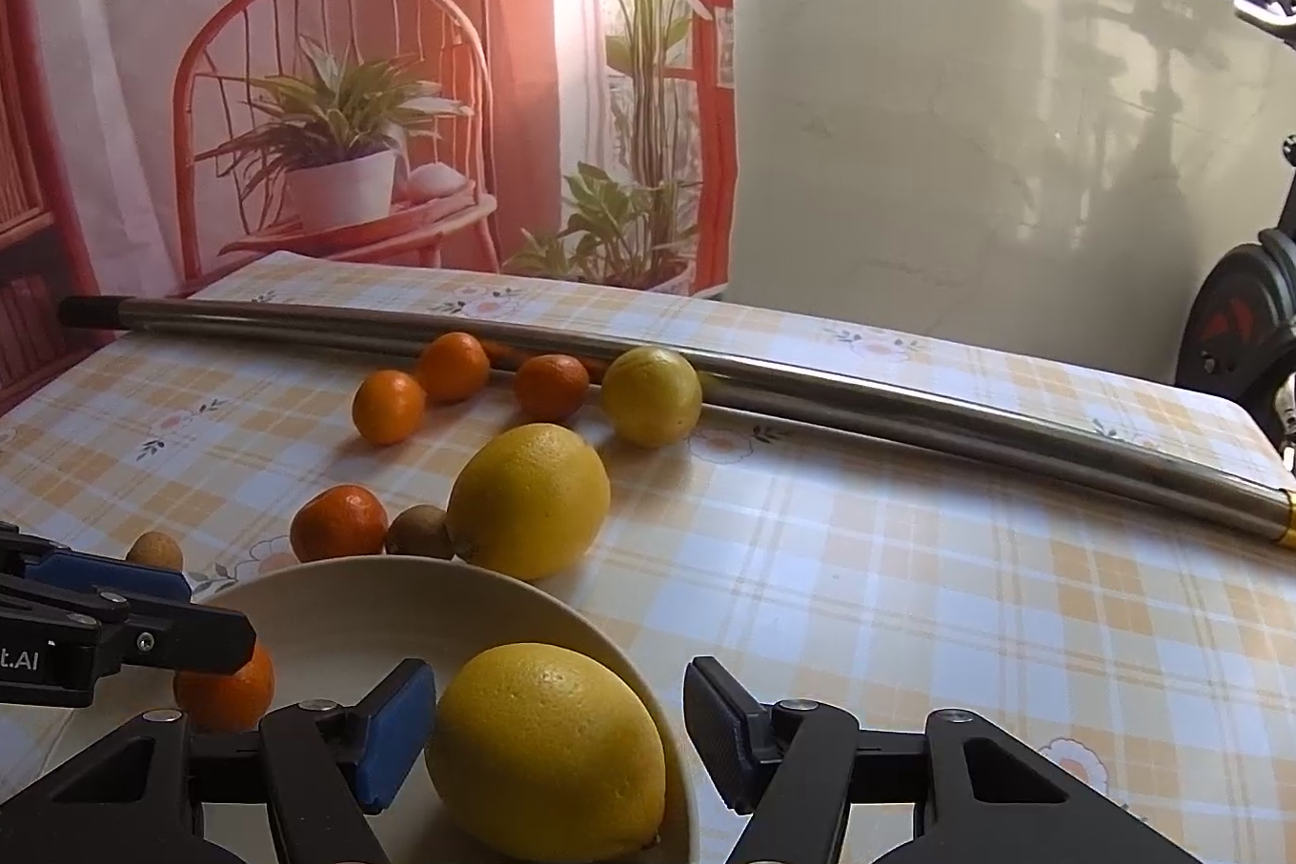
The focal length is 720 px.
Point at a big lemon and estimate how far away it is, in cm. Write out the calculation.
Pixel: (653, 395)
Edge pixels: (600, 397), (701, 397)
Apparent size = 701 - 600 = 101 px
Real size ~ 4.6 cm
Distance = focal length * real size / apparent size = 720 * 4.6 / 101 = 32.8 cm
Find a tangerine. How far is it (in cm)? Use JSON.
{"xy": [341, 520], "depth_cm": 25.8}
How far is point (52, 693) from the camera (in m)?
0.115
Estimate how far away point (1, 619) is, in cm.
10.3
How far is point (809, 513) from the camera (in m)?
0.290
